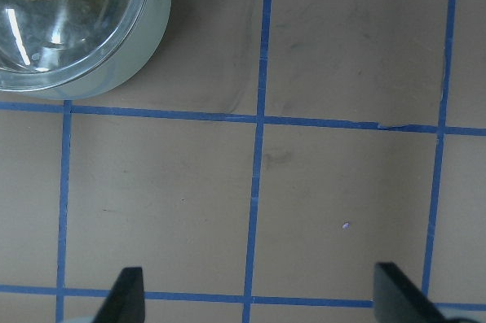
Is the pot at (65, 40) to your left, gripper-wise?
Yep.
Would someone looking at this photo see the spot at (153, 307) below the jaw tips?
Yep.
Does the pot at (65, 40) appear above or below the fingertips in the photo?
Above.
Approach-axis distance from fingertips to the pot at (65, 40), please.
About 10.9 in.
